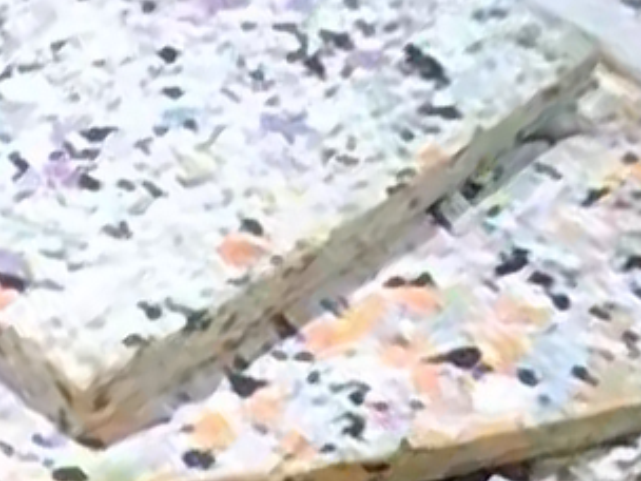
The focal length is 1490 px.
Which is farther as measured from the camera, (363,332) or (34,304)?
(363,332)

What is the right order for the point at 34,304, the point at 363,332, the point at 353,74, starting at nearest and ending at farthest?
the point at 34,304 → the point at 363,332 → the point at 353,74

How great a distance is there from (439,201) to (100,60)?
215 mm

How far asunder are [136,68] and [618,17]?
0.356 m

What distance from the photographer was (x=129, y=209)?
2.560 feet

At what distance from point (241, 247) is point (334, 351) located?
0.243ft

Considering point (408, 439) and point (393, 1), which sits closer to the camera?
point (408, 439)

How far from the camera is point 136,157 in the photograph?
0.813 m

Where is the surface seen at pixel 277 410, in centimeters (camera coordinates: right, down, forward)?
(-2.1, 8.4, 73.9)

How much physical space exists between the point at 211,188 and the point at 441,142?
14.8cm

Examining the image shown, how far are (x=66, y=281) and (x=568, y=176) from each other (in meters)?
0.350

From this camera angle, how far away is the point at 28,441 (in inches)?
27.56

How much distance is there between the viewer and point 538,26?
2.932 feet

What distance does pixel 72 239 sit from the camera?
2.472 feet

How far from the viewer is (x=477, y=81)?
899mm

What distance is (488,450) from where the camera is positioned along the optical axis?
759mm

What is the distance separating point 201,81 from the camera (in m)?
0.865

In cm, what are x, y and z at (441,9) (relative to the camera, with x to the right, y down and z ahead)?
(7.7, -14.8, 96.3)

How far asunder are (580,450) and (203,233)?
0.731ft

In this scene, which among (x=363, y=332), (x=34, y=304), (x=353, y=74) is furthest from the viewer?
(x=353, y=74)

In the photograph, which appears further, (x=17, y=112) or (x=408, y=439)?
(x=17, y=112)

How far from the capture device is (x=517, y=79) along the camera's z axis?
875 mm

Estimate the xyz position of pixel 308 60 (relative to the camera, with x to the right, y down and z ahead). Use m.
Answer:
(-0.007, -0.108, 0.889)
